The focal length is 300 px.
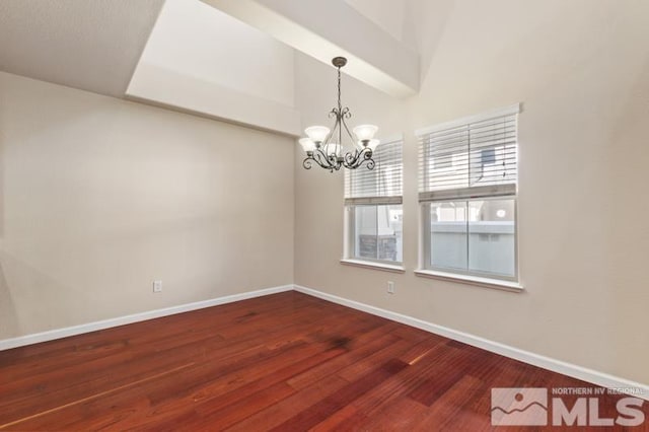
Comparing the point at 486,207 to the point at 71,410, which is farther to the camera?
the point at 486,207

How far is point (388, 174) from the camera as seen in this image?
368 centimetres

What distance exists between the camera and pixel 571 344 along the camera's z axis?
2.29m

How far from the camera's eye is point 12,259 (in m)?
2.80

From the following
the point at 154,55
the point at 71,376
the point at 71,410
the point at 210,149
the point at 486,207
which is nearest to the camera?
the point at 71,410

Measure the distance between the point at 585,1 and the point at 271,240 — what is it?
13.7 feet

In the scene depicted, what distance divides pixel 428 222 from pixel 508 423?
1.92 meters

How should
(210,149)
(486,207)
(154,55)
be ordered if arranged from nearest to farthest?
(486,207) < (154,55) < (210,149)

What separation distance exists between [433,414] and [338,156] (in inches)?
82.1

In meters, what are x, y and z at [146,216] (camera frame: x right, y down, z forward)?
(-2.09, 0.01, 3.52)

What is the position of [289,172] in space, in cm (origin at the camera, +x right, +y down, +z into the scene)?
(-57, -70, 486)

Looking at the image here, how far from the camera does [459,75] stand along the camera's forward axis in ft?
9.59

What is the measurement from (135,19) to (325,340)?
118 inches

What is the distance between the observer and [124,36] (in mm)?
2205

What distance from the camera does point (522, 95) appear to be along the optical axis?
253 centimetres

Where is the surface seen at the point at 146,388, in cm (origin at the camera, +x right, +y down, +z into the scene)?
(-127, 124, 214)

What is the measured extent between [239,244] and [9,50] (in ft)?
9.50

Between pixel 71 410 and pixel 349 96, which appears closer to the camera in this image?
pixel 71 410

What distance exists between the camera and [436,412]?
6.19 ft

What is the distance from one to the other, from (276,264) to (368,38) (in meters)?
3.31

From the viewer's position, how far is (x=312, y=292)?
4.56 m

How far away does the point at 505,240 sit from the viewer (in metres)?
2.76

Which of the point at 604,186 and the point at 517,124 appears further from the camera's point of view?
the point at 517,124
